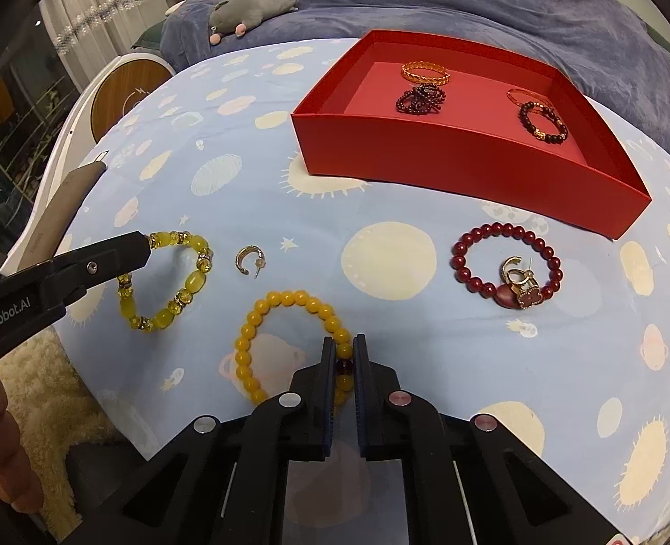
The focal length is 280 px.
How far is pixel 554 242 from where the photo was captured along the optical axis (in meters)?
0.133

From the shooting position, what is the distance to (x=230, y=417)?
11.6 cm

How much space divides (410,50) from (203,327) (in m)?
0.361

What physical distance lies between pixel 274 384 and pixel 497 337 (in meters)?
0.110

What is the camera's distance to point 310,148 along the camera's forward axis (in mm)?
159

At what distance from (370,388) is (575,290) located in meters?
0.137

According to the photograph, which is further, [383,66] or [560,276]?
[383,66]

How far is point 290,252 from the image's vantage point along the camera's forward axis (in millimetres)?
155

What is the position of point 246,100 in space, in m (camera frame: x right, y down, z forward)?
(-0.105, -0.202, 0.268)

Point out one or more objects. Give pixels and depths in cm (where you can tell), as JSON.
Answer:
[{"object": "red box", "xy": [472, 152], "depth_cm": 12.5}, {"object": "dark bead bracelet", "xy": [542, 121]}, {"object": "planet-print sheet", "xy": [388, 254], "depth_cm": 14.6}]

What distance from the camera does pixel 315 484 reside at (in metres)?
0.097

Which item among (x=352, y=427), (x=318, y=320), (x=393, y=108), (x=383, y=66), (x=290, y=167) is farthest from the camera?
(x=383, y=66)

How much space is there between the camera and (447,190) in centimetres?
15.8

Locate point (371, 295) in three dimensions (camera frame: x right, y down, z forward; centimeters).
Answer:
(1.8, 1.1, 13.6)

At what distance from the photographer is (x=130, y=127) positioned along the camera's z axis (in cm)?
33.6

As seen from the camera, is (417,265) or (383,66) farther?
(383,66)

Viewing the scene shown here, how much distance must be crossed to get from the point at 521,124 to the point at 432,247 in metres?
0.185

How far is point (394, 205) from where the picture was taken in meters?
0.160
